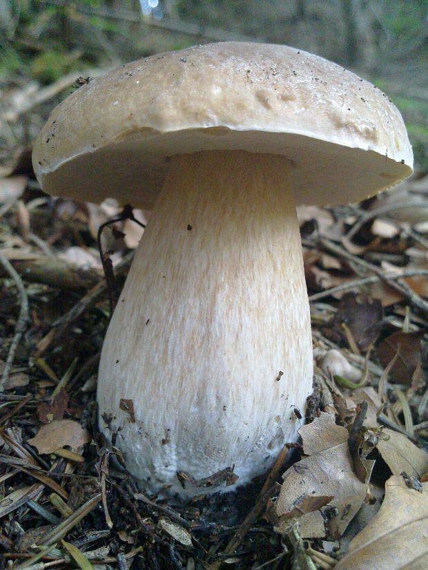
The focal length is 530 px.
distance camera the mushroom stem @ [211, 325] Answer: 18.2 cm
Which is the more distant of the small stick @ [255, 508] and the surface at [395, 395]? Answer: The surface at [395, 395]
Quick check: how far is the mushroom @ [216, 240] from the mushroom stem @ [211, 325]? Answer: 3.1 cm
